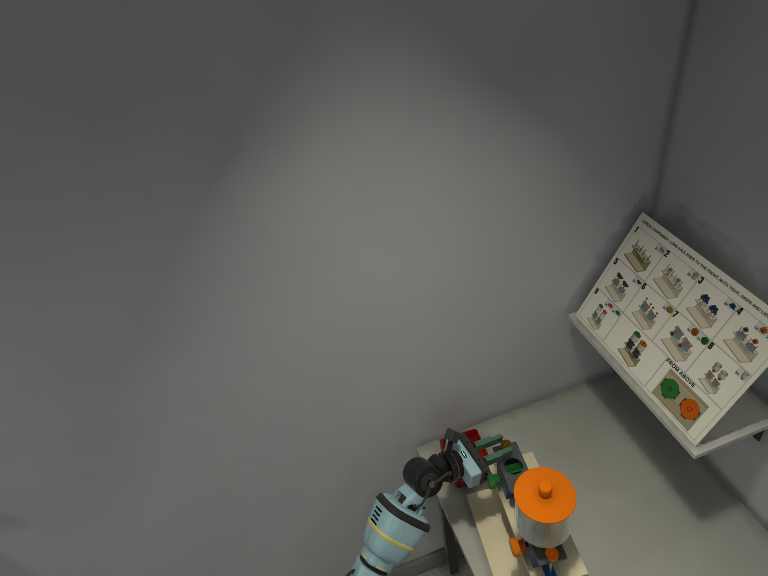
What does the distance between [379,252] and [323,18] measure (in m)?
0.461

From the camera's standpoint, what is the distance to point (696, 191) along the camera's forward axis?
1.217 m

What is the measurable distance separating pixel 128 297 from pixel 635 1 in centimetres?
106.1

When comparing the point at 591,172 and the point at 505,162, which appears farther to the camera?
the point at 591,172

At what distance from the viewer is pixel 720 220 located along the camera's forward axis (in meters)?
1.179

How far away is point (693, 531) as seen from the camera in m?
1.348

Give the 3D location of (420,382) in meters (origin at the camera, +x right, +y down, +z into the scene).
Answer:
(0.093, 0.241, 1.474)

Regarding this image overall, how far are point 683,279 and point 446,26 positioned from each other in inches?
28.09

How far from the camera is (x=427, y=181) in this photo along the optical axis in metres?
1.119

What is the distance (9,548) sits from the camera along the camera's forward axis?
1.347 meters

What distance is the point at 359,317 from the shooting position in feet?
4.176

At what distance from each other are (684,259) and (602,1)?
1.782 ft

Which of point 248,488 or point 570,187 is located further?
point 248,488

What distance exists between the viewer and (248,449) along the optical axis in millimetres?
1413

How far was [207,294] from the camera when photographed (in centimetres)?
110.9

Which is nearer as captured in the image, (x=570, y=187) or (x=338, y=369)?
(x=570, y=187)

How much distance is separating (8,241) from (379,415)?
36.11 inches

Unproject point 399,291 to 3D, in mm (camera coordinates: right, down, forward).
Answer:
(34, 8, 1266)

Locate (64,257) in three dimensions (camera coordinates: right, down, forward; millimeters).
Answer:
(-538, -51, 974)

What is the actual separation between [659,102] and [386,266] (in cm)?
65.5

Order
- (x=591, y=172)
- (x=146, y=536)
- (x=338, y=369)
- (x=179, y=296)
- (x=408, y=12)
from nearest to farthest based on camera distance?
(x=408, y=12)
(x=179, y=296)
(x=591, y=172)
(x=338, y=369)
(x=146, y=536)

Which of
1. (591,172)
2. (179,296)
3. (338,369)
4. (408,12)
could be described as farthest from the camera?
(338,369)

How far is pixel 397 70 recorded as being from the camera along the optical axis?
0.969 meters
